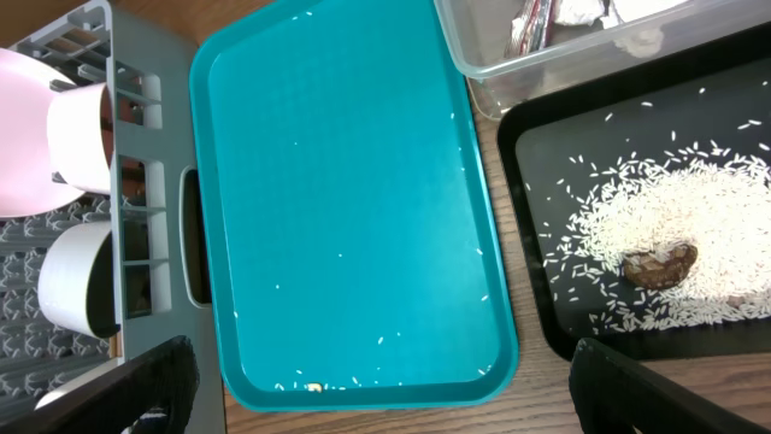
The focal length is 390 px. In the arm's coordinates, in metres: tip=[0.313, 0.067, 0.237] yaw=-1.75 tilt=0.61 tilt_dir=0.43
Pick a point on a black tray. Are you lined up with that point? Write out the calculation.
Black tray: at (724, 66)
Going straight down, the gripper lands at: (492, 275)
Offset right in the picture: about 0.153 m
Offset up in the picture: about 0.146 m
Picture right, in the arm's axes = (cos(yaw), sin(yaw)) = (cos(-1.75), sin(-1.75)) = (-0.178, -0.984)
Picture up, in the arm's axes = (-sin(yaw), cos(yaw)) = (0.984, -0.178)
Move = offset right * picture right + offset up * picture up = 0.153 * (-0.178, -0.984) + 0.146 * (0.984, -0.178) = (0.116, -0.177) m
Target = tip + move = (0.313, 0.067) + (0.116, -0.177) = (0.429, -0.110) m
Distance to move = sqrt(0.116^2 + (-0.177)^2) = 0.212 m
Lined up (within 0.02 m)? 0.212 >= 0.02, so no
